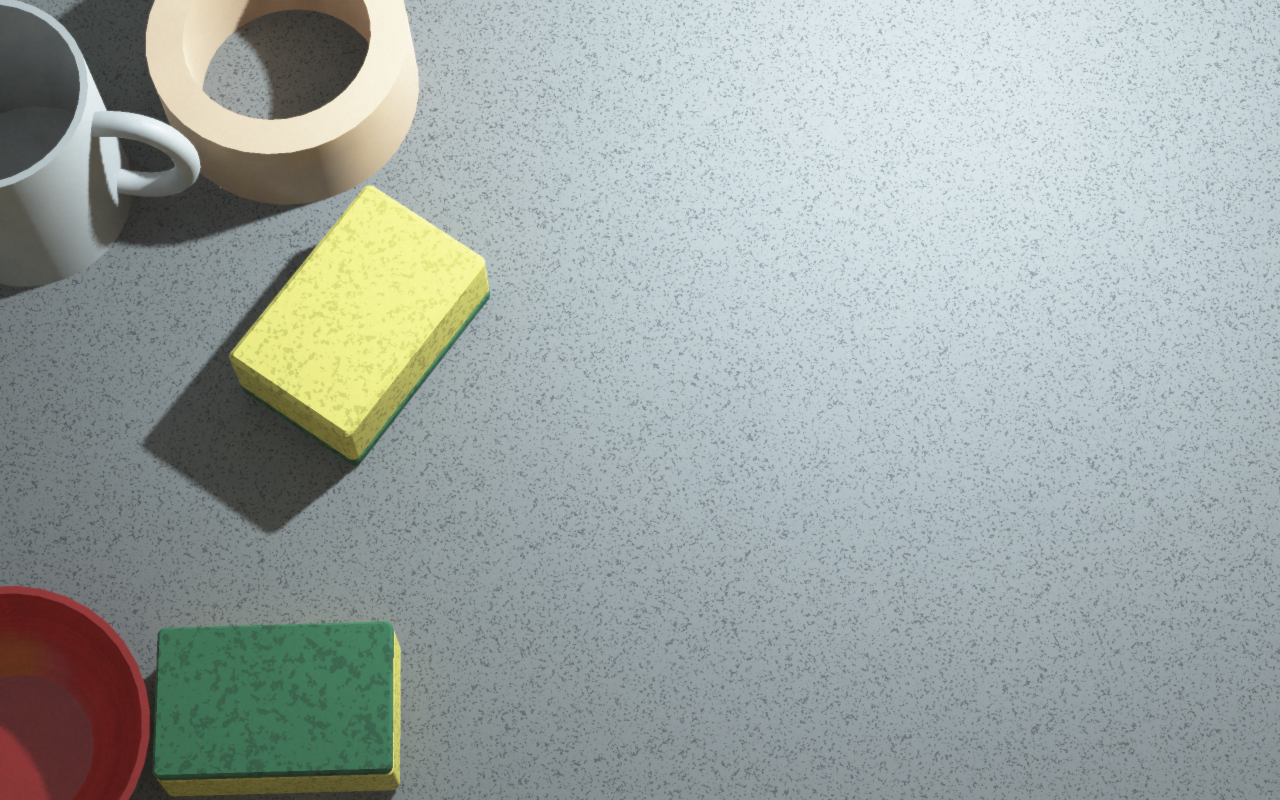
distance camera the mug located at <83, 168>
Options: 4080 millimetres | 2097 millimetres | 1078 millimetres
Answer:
1078 millimetres
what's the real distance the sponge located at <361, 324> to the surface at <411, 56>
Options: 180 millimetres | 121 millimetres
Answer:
121 millimetres
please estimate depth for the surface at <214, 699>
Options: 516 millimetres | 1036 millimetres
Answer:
1036 millimetres
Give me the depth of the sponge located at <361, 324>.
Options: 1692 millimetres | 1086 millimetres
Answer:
1086 millimetres
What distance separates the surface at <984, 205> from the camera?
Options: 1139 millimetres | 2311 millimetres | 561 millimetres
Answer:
1139 millimetres
